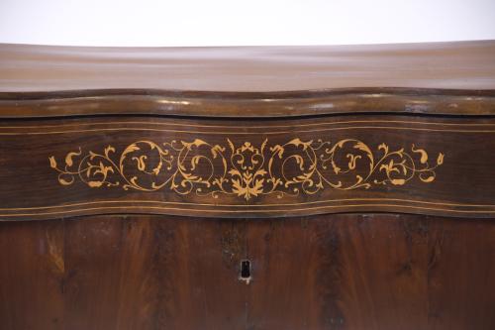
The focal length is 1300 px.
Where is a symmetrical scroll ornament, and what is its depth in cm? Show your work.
Location: (247, 168)
Endpoints: (54, 168), (441, 163)
Size in the image = √((441 − 54)² + (168 − 163)²) = 387 px
Actual size ≈ 51.0 cm
Depth = focal length × actual size ÷ size in the image = 1300 × 51.0 ÷ 387 = 171.3 cm
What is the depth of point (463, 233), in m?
1.758
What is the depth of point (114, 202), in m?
1.730
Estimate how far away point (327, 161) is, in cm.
171.2
